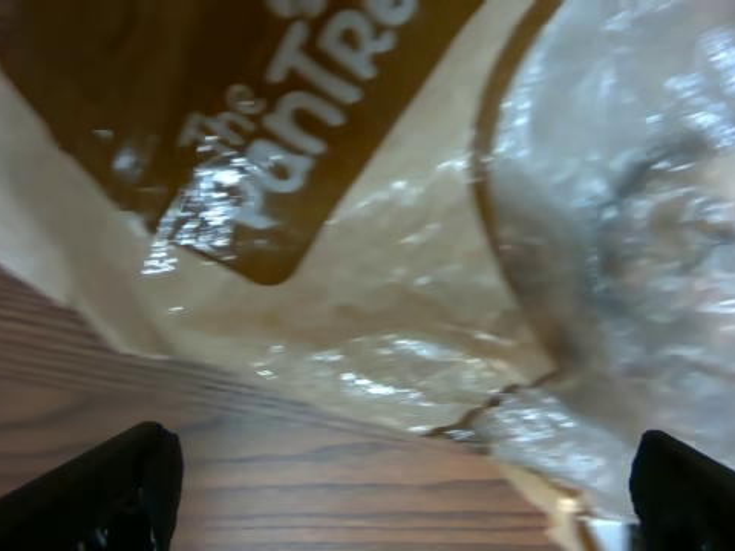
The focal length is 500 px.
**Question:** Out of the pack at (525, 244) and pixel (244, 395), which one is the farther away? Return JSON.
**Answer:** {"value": "pixel (244, 395)"}

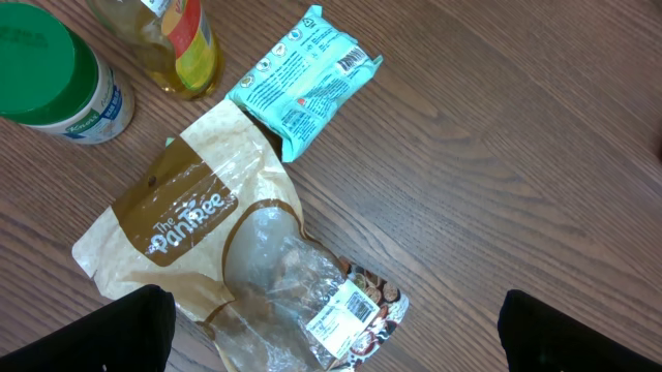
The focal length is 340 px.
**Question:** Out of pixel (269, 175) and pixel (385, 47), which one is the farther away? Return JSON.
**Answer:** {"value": "pixel (385, 47)"}

